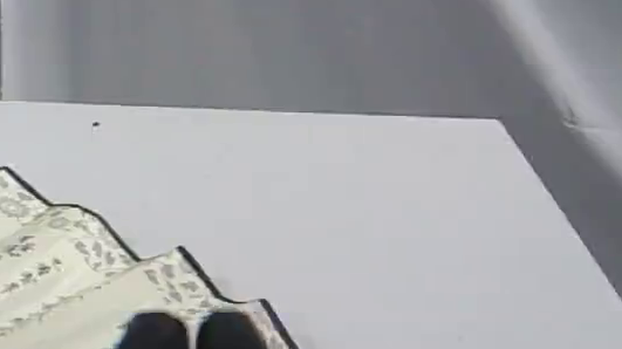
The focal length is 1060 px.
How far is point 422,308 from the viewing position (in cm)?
51.8

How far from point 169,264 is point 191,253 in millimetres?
28

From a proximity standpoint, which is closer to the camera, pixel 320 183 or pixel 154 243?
pixel 154 243

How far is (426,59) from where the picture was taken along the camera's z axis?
1529 mm

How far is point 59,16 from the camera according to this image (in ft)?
4.670

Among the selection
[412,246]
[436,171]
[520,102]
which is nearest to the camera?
[412,246]

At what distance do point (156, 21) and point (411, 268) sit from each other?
0.973 metres

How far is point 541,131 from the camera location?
5.242ft

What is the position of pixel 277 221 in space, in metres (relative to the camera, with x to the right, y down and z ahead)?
(-0.018, 0.025, 0.576)

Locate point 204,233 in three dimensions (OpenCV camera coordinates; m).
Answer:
(-0.055, 0.031, 0.555)

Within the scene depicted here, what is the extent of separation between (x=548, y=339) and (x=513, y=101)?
3.592ft

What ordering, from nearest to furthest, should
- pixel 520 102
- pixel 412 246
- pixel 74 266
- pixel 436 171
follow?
pixel 74 266 < pixel 412 246 < pixel 436 171 < pixel 520 102

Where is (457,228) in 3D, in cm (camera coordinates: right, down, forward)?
(7.8, 2.9, 58.8)

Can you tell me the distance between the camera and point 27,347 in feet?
1.446

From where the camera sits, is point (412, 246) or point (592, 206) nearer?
point (412, 246)

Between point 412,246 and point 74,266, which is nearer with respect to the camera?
point 74,266

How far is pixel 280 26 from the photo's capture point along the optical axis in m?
1.480

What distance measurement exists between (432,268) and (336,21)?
97.5 centimetres

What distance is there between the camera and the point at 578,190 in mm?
1648

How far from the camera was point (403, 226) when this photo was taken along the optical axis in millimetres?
584

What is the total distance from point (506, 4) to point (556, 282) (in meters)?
1.017

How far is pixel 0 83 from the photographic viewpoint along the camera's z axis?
4.750 ft

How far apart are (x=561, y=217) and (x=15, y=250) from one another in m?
0.298
